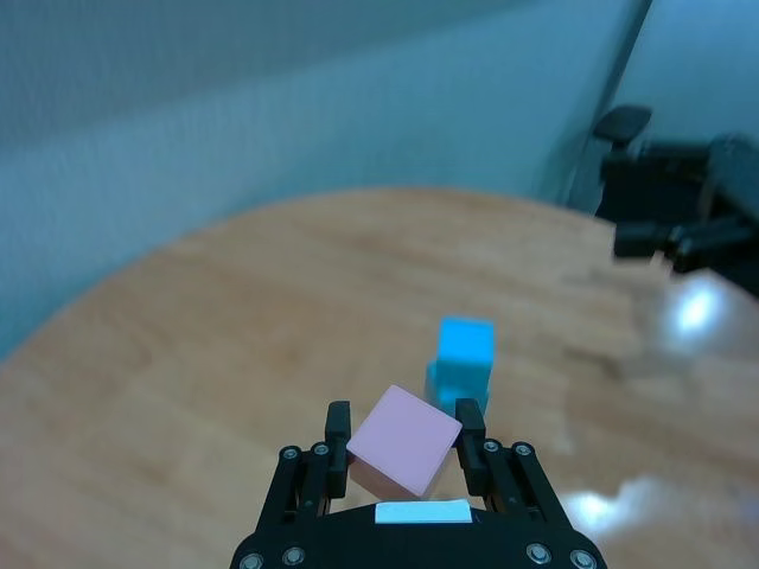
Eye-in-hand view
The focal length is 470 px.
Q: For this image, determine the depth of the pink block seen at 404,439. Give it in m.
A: Around 0.157 metres
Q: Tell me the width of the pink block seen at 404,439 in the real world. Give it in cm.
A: Around 3.0 centimetres
